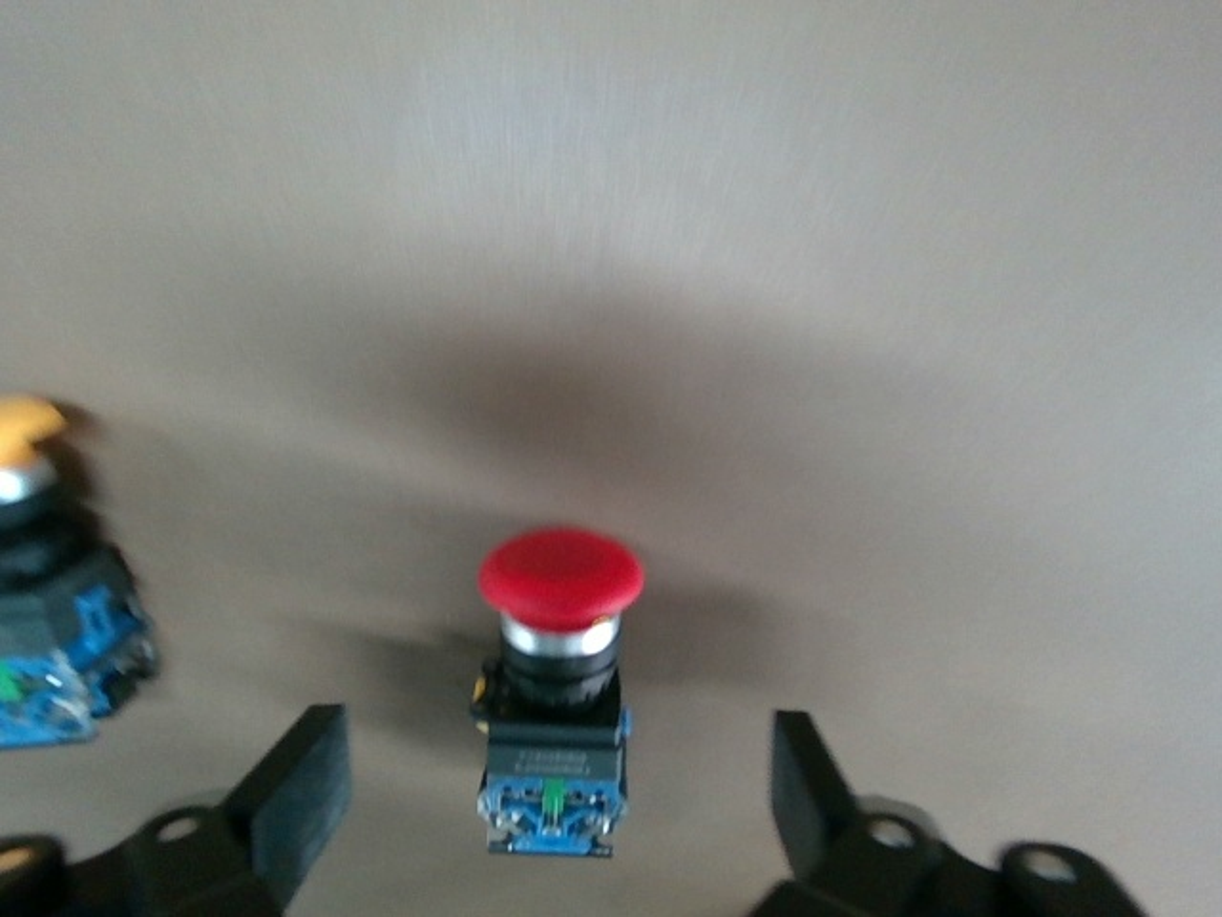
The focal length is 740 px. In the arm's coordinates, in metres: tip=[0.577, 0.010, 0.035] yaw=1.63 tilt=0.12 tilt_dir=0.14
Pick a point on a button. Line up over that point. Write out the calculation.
Button: at (556, 650)
Where the gripper would land: (569, 700)
Error right in the image ≈ -0.003 m
Error up in the image ≈ 0.014 m
Image right, in the arm's axes = (cos(yaw), sin(yaw)) = (cos(1.63), sin(1.63)) = (-0.059, 0.998)
Image up, in the arm's axes = (-sin(yaw), cos(yaw)) = (-0.998, -0.059)
Move = error right · image right + error up · image up = -0.003 · (-0.059, 0.998) + 0.014 · (-0.998, -0.059) = (-0.014, -0.004) m
Target = tip + move = (0.577, 0.010) + (-0.014, -0.004) = (0.563, 0.006) m
Distance to move = √((-0.014)² + (-0.004)²) = 0.015 m
Lined up before the move (within 0.02 m)? 0.015 < 0.02, so yes
